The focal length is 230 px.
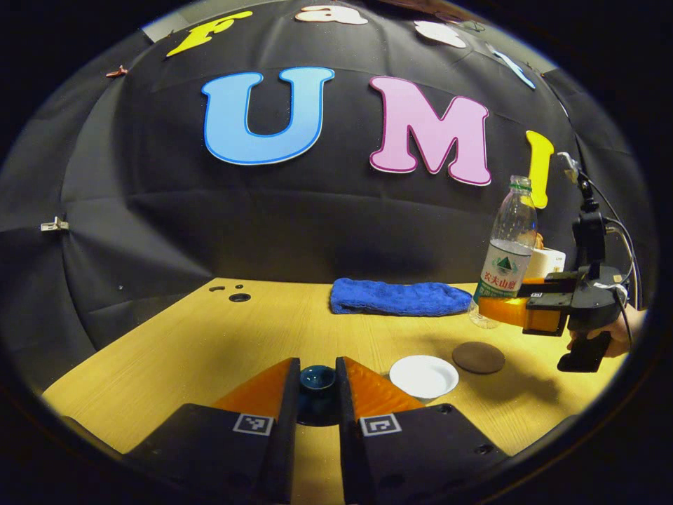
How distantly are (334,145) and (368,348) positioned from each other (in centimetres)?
47.6

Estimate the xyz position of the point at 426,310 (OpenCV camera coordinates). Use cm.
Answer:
(20.2, 14.3, 46.2)

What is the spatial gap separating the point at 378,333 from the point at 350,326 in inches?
2.27

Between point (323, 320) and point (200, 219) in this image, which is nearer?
point (323, 320)

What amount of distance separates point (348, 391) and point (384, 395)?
0.019m

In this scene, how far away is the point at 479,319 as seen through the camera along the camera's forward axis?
0.245 metres

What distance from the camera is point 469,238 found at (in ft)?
1.857

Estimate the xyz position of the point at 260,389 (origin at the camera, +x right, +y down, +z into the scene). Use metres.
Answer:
(-0.036, 0.078, 0.089)

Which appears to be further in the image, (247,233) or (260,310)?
(247,233)

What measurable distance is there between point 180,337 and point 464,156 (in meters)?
0.767

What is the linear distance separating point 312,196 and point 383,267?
28.0 centimetres

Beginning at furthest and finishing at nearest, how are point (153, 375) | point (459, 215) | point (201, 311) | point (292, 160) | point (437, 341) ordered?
point (459, 215) → point (292, 160) → point (201, 311) → point (437, 341) → point (153, 375)

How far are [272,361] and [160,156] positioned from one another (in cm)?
60.2

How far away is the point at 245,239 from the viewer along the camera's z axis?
1.848 feet

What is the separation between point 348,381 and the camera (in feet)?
0.345

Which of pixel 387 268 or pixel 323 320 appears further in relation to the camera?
pixel 387 268

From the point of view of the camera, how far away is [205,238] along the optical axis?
0.547 meters

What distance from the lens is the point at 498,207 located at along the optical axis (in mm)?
518

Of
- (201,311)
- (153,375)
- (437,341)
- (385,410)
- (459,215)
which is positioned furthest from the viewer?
(459,215)

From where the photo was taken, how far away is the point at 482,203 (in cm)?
51.7

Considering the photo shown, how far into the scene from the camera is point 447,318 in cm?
44.4

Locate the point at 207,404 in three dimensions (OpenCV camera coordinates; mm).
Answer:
(-143, 199, 170)

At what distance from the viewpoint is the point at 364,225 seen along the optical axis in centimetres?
55.1
